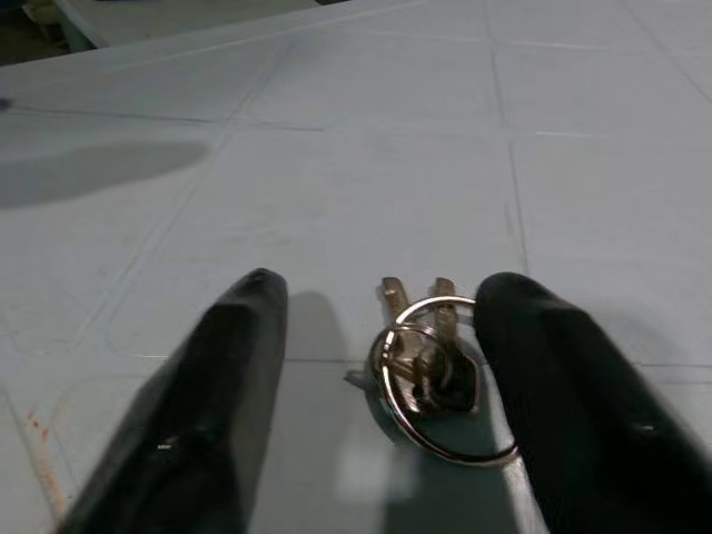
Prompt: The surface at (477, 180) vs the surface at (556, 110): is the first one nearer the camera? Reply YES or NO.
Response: YES

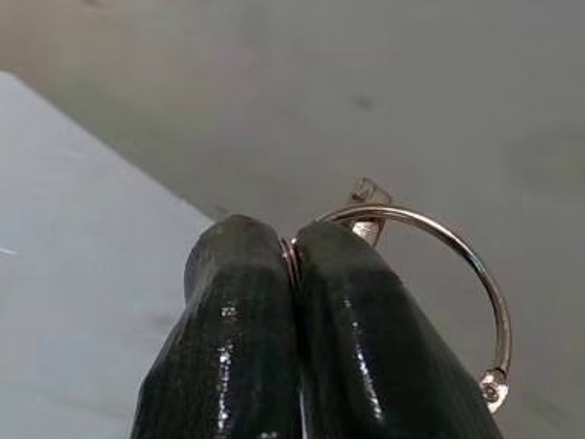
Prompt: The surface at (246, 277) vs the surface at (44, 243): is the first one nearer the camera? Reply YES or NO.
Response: YES

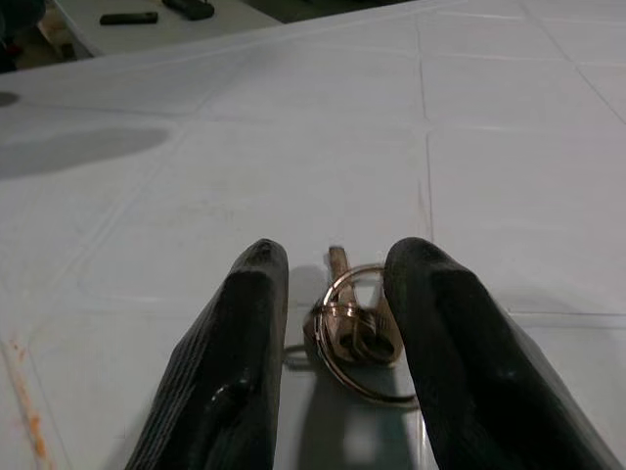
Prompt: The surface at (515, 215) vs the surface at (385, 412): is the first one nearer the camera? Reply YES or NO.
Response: NO

